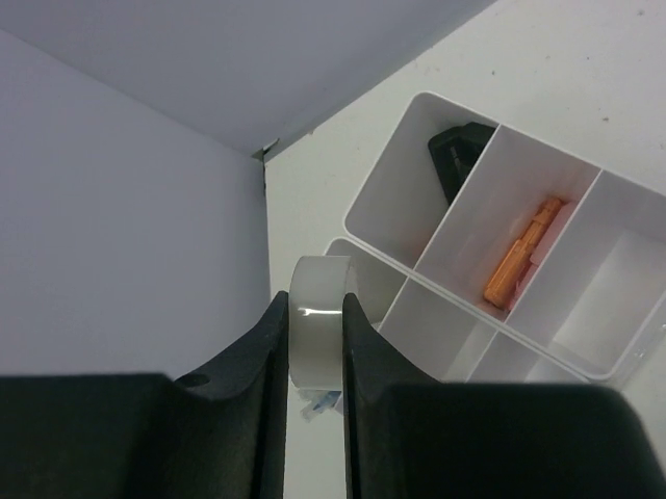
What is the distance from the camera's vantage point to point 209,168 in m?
0.551

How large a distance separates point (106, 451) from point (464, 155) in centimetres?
24.7

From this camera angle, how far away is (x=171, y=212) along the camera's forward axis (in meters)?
0.482

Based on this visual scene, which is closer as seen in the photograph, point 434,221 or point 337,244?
point 337,244

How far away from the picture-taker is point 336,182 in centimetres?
46.3

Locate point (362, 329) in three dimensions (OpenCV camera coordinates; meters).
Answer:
(0.006, 0.020, 0.107)

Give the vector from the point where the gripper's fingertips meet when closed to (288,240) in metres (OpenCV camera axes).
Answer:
(-0.054, -0.039, 0.347)

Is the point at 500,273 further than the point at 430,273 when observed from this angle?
Yes

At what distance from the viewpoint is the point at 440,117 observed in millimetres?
246

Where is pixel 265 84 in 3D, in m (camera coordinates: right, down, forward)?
(-0.090, -0.205, 0.494)

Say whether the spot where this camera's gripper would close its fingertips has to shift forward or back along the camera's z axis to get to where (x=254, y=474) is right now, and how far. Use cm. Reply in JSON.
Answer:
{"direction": "back", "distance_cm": 7.6}

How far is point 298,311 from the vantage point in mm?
137

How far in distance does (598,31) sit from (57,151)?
0.498 m

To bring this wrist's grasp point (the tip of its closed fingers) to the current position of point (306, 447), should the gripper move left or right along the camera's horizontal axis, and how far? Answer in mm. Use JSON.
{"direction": "left", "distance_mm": 25}

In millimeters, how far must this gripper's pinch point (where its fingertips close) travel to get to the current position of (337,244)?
104

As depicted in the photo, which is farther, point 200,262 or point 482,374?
point 200,262

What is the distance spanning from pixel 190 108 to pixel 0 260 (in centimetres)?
27.8

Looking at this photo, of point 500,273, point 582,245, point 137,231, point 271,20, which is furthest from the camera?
point 137,231

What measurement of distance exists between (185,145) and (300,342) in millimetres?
472

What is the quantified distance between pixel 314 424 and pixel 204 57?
0.411 metres

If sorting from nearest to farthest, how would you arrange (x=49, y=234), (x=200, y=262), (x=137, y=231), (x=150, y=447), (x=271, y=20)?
1. (x=150, y=447)
2. (x=49, y=234)
3. (x=271, y=20)
4. (x=137, y=231)
5. (x=200, y=262)

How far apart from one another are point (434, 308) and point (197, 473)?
0.215 m

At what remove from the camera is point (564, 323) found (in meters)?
0.271

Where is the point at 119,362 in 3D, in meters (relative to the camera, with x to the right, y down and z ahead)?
(-0.209, 0.104, 0.381)

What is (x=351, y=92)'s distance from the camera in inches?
19.35

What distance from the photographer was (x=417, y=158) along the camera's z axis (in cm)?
25.6

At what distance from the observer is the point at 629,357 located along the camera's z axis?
0.645ft
